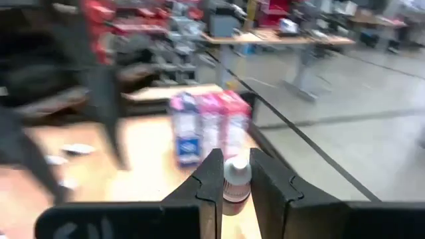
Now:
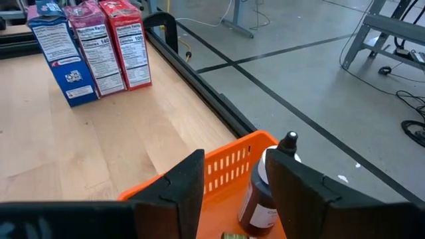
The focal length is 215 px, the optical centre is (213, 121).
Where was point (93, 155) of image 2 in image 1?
hidden
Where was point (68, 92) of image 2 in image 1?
[182, 159]
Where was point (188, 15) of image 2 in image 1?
[252, 76]
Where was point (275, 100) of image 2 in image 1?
[336, 171]
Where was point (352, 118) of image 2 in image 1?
out of view
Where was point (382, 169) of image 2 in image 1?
out of view
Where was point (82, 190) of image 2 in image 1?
out of view
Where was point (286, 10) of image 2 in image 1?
[351, 78]
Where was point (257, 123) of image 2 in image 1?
hidden
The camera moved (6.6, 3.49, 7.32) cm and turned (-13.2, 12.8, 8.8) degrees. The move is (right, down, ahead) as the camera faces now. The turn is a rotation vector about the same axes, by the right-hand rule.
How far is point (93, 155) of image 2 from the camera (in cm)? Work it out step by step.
In image 1: hidden, so can't triangulate
Depth ≈ 25.8 cm
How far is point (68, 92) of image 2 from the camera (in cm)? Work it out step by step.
In image 1: (182, 159)
Lens distortion: small
With the camera's turn undone = (182, 159) rotated by (13.2, -12.8, -8.8) degrees = (134, 118)
Shift in x = 134 - 68 = 66 px
Pixels from centre = 134 - 213 = -79 px
Depth = (focal length * move right - pixels from centre * move ahead) / shift = (215 * 6.6 - (-79) * 7.32) / 66 = (1419 - (-578.28)) / 66 = 1997.28 / 66 = 30.3 cm
